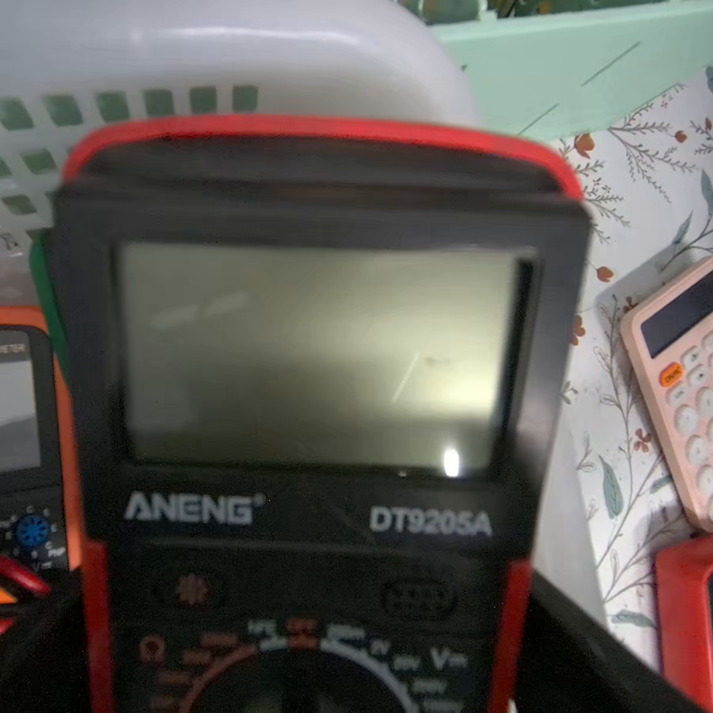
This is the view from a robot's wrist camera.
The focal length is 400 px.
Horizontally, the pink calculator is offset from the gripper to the right.
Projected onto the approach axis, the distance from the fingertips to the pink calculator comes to 14cm.
